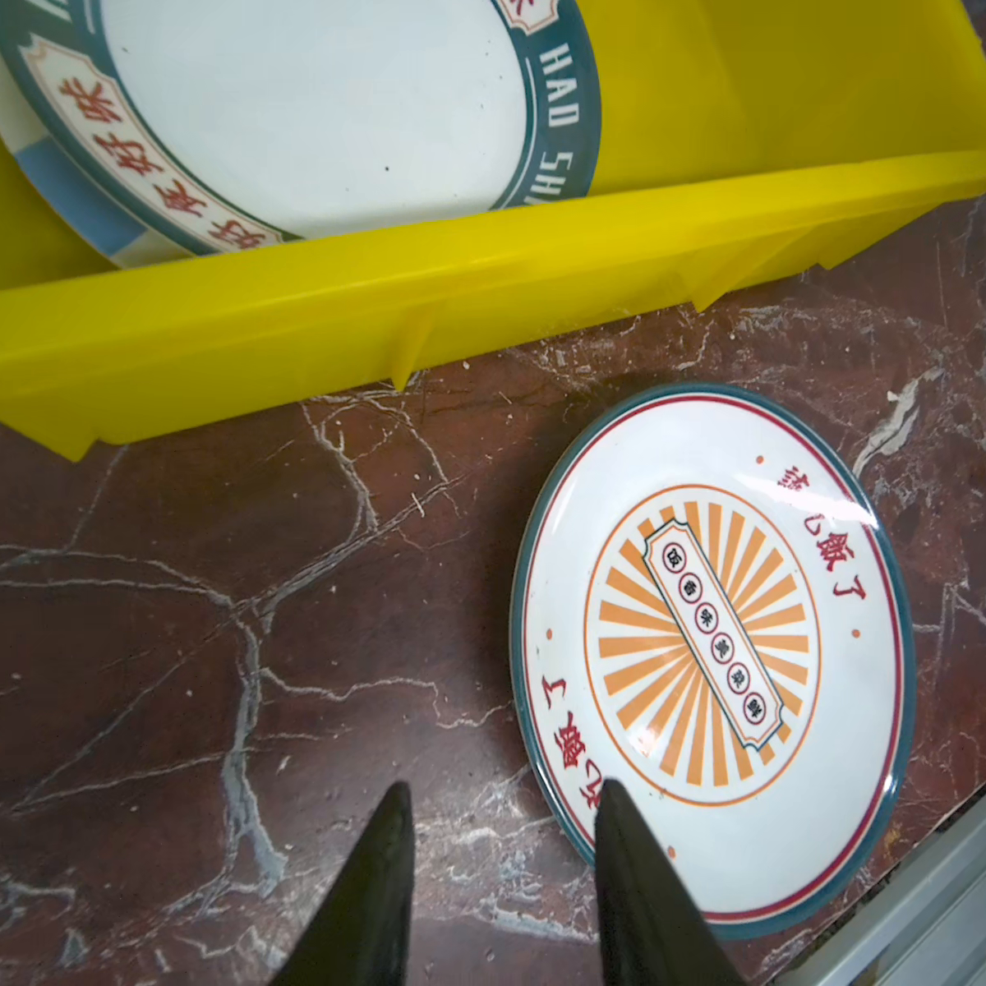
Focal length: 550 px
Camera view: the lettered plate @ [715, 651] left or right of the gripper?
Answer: Right
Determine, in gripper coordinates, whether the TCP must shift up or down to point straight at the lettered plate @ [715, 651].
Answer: Down
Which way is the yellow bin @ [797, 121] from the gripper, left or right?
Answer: Right
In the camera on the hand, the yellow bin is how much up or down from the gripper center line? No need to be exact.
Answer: Up: 0.12 m
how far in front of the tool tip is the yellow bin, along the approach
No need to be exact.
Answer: Approximately 0.27 m
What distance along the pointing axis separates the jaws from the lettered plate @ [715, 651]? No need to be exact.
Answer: Approximately 0.12 m
